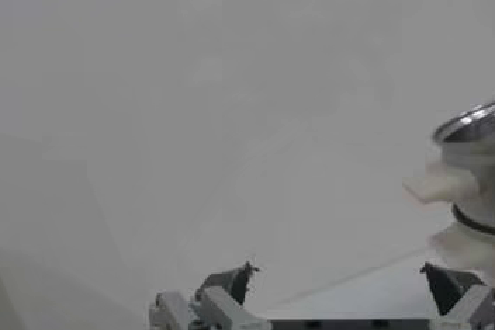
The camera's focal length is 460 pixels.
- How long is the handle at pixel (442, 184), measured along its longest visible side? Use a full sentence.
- Along its longest axis, the handle at pixel (442, 184) measures 5.4 centimetres.
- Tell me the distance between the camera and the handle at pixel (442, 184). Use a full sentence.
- The picture puts the handle at pixel (442, 184) at a depth of 33.4 centimetres.
